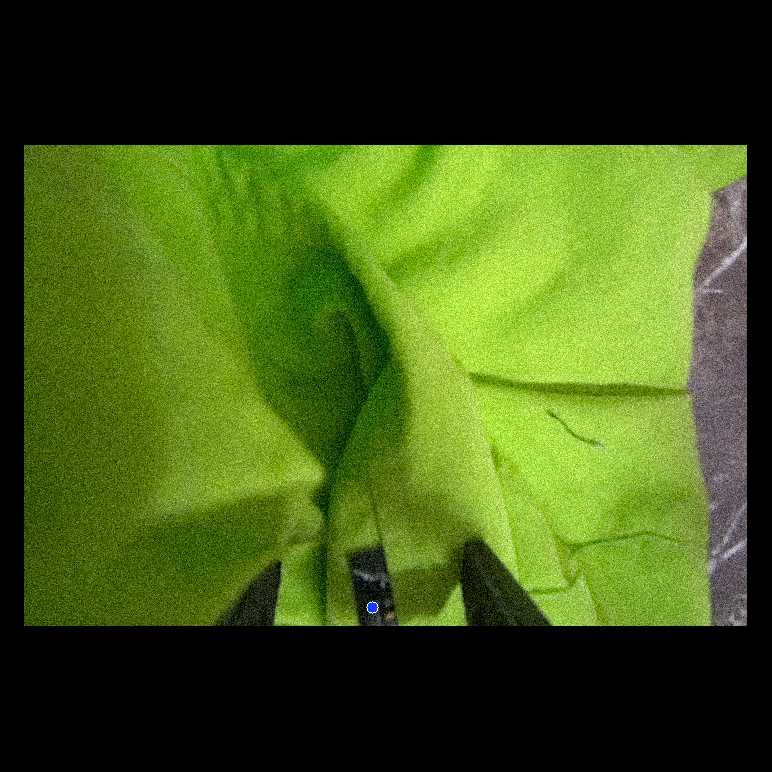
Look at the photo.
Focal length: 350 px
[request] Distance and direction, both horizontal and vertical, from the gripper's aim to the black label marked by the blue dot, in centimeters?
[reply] 0.0 cm left; 0.7 cm down
